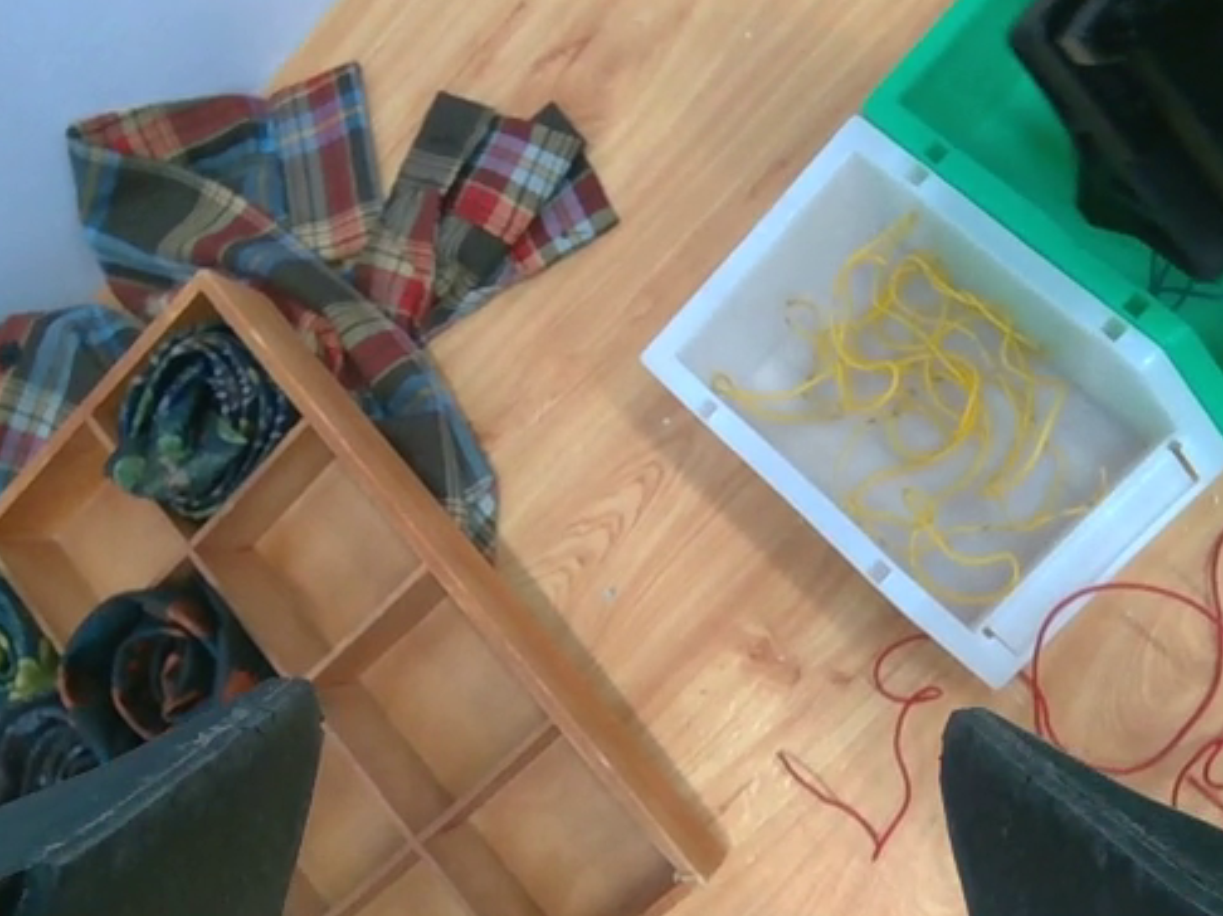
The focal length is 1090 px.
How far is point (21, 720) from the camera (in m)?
0.489
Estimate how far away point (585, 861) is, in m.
0.483
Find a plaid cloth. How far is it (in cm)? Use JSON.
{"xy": [207, 413], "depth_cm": 47.1}
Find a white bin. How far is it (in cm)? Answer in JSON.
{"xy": [1141, 439], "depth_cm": 41.6}
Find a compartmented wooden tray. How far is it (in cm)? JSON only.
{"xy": [512, 836], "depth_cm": 49.4}
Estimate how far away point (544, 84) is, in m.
0.532
